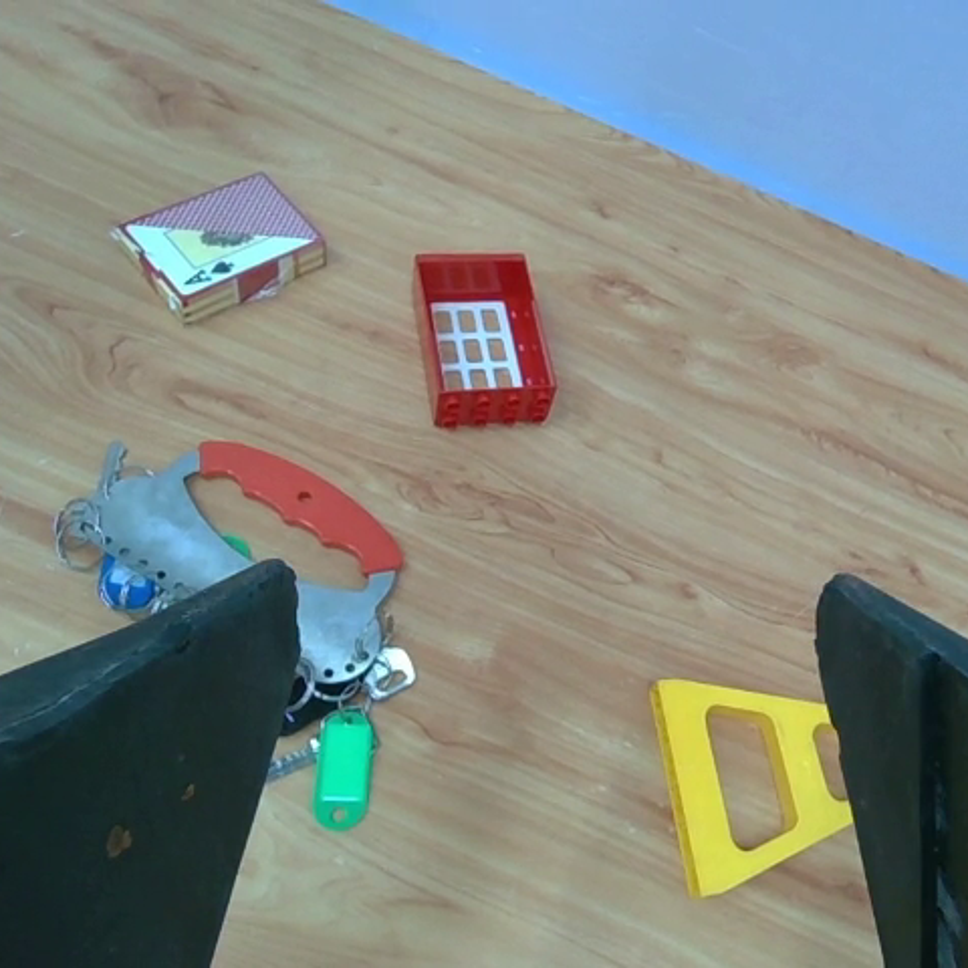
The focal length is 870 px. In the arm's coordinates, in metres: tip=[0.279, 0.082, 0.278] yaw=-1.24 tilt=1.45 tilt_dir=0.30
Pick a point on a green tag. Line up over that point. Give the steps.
Green tag: pixel (341, 767)
Spot straight below the gripper: (433, 847)
Error right in the image ≈ -0.042 m
Error up in the image ≈ 0.029 m
Image right, in the arm's axes = (cos(yaw), sin(yaw)) = (cos(-1.24), sin(-1.24)) = (0.325, -0.946)
Image up, in the arm's axes = (-sin(yaw), cos(yaw)) = (0.946, 0.325)
Move = error right · image right + error up · image up = -0.042 · (0.325, -0.946) + 0.029 · (0.946, 0.325) = (0.014, 0.049) m
Target = tip + move = (0.279, 0.082) + (0.014, 0.049) = (0.293, 0.131) m
Distance to move = √(0.014² + 0.049²) = 0.051 m
Lined up to begin with (within 0.02 m)? 0.051 ≥ 0.02, so no
